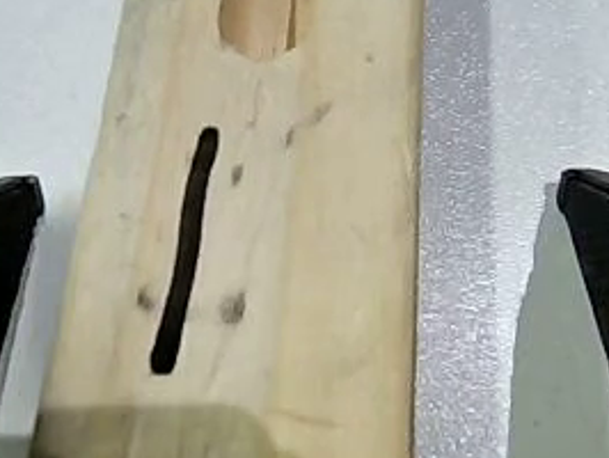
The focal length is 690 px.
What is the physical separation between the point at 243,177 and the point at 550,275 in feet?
0.176

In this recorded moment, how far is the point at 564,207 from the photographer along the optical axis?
9.5 cm

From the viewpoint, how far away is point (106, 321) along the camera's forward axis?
7.6cm

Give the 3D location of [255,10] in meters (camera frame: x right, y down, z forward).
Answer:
(-0.007, -0.029, 0.090)

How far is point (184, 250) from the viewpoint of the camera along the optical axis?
78mm

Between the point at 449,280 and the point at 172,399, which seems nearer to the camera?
the point at 172,399

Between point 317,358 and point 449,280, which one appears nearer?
point 317,358

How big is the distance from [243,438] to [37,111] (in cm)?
7.2

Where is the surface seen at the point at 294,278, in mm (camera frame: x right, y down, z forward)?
(-1, 5, 77)

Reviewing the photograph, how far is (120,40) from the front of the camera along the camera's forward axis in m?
0.088

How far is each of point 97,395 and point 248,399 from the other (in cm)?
1.6

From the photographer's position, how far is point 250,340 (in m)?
0.076

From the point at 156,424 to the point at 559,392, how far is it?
0.197 ft

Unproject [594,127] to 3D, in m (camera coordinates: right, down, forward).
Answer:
(0.047, -0.017, 0.112)

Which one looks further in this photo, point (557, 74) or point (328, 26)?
point (557, 74)

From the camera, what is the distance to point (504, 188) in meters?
0.111

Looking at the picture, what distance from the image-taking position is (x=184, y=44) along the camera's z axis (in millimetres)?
86

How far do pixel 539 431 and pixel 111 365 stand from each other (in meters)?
0.062

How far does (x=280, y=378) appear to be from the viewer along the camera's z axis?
7.5 cm

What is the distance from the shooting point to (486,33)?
0.384 ft

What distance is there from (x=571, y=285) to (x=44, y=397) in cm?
7.6
